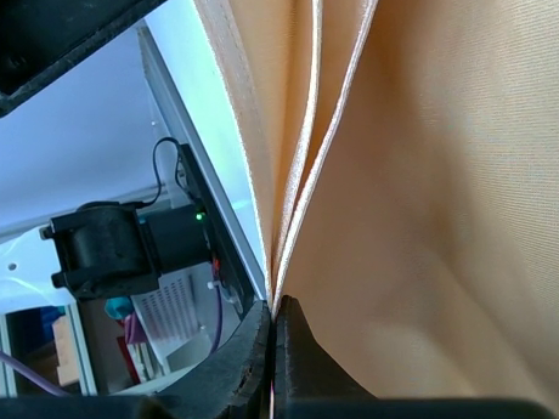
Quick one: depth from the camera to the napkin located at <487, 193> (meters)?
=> 0.119 meters
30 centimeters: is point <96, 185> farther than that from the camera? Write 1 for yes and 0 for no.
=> 1
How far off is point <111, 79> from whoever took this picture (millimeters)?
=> 660 millimeters
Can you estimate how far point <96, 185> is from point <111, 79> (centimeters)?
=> 19.7 centimeters
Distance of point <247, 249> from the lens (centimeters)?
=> 43.7 centimeters
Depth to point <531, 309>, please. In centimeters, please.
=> 11.4 centimeters
